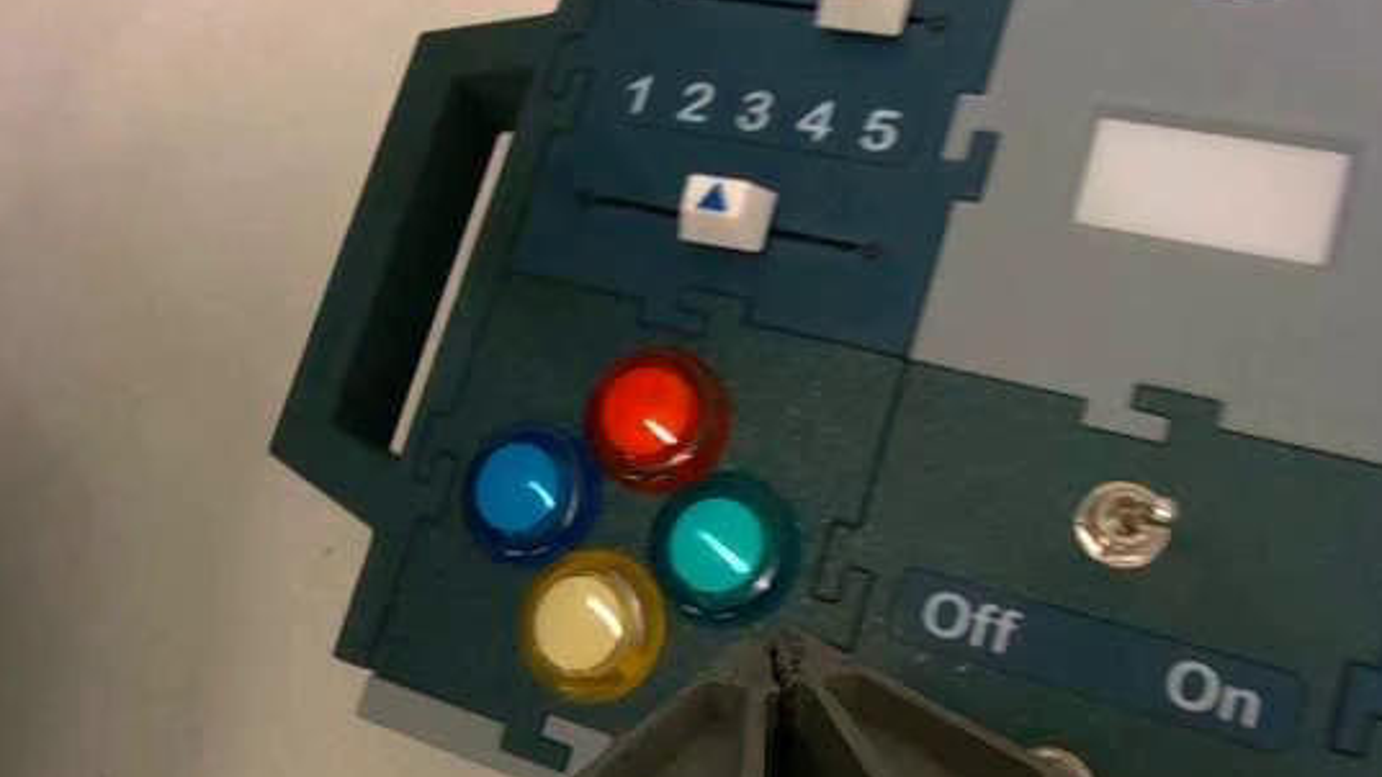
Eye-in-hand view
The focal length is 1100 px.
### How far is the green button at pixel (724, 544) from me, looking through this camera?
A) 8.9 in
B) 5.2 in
A

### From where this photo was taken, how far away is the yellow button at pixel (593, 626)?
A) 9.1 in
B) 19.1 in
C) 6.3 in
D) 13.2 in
A

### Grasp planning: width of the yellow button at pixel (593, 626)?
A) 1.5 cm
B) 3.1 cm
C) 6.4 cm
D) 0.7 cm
B

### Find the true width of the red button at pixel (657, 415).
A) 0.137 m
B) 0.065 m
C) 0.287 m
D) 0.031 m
D

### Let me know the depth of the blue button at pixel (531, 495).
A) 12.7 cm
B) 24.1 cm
B

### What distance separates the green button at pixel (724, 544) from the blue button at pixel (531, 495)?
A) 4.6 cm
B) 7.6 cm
A

